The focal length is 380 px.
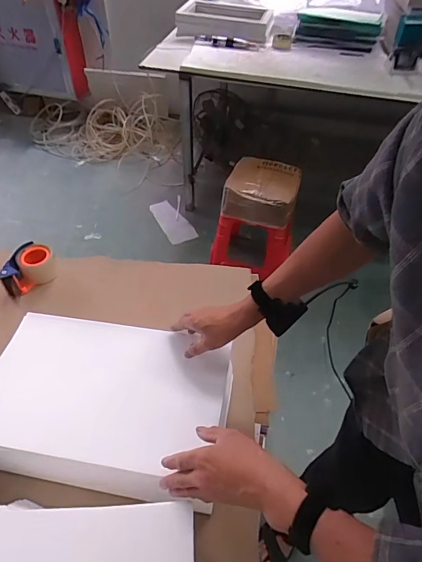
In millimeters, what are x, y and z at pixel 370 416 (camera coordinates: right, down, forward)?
(249, 211, 587)

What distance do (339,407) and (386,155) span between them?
1.34 m

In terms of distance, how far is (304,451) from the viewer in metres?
1.38

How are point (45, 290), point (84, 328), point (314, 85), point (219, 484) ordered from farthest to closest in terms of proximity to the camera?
point (314, 85)
point (45, 290)
point (84, 328)
point (219, 484)

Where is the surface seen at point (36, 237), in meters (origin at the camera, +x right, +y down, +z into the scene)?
(-1.007, -0.248, 2.174)

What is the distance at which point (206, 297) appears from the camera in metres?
1.04

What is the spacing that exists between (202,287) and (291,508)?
0.68 meters

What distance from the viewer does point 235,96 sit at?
252.3cm

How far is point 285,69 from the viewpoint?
1622 mm

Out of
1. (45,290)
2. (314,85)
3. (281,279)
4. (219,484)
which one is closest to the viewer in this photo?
(219,484)

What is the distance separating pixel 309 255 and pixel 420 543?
0.34 metres

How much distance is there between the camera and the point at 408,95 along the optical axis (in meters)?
1.51

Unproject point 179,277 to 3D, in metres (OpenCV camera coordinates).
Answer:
(-0.085, -0.009, 1.027)

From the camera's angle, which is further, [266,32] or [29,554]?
[266,32]

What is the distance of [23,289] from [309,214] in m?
1.49

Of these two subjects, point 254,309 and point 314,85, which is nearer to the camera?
point 254,309

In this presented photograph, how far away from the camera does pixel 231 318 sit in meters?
0.59

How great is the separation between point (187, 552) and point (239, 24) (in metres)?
2.17

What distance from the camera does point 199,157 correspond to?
2.12 meters

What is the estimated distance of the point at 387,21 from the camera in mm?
1709

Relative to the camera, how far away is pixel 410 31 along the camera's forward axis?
1.44m

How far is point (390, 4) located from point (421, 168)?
202.6 cm

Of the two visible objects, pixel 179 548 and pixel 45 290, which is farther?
pixel 45 290
